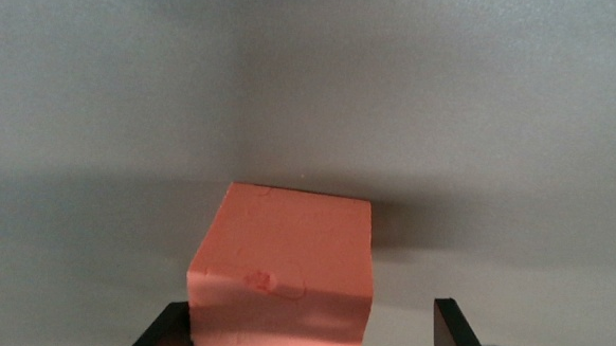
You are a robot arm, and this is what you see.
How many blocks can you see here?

Just one

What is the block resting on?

A plain grey surface

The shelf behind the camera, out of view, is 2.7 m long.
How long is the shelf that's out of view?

2.7 m

What's the offset between my fingertips and the orange block seen at 283,297, per axis of my own frame? Report lengths in inches. No need to be exact.

0 inches left, 1 inch up, 1 inch back.

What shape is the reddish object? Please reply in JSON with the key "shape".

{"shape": "cube"}

